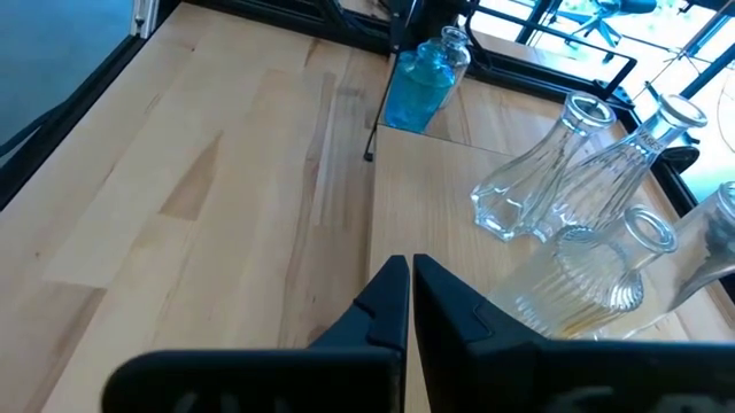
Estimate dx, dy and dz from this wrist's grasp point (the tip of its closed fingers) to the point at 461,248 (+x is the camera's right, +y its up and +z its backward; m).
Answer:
(0.062, -0.016, -0.208)

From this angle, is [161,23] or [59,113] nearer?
[59,113]

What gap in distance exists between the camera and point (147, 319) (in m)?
0.262

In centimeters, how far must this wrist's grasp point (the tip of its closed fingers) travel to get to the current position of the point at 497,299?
20.0

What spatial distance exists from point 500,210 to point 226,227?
9.65 inches

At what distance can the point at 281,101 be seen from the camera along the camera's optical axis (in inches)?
17.41

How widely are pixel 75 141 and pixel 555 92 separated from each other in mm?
648

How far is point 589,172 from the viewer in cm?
29.5

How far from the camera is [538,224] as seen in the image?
33.5 cm

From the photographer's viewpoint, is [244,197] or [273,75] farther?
[273,75]

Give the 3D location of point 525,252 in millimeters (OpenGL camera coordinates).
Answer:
(134, -41, -333)

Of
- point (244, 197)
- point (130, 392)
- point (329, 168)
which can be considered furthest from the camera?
point (329, 168)

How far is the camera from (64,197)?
0.300 metres

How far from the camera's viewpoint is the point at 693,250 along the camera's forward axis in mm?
211

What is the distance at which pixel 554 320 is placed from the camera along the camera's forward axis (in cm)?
23.9

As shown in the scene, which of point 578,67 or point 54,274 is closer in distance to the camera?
point 54,274

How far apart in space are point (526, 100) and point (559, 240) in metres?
0.442

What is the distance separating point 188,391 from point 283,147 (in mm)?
377

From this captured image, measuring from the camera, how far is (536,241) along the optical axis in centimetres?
34.5

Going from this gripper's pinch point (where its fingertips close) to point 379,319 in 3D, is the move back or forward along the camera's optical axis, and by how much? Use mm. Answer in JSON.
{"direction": "back", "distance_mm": 42}

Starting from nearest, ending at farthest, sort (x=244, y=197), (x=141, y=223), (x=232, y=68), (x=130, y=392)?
1. (x=130, y=392)
2. (x=141, y=223)
3. (x=244, y=197)
4. (x=232, y=68)

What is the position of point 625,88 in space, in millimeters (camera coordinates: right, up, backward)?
(463, 219, -688)

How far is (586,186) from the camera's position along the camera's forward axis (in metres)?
0.299

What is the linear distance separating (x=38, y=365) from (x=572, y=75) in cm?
78.3

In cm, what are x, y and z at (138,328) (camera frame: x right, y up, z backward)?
(-16.3, -8.4, -25.6)

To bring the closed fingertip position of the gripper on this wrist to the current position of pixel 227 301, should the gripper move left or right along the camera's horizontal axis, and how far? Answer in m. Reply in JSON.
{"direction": "left", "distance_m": 0.122}

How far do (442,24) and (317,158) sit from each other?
28.5cm
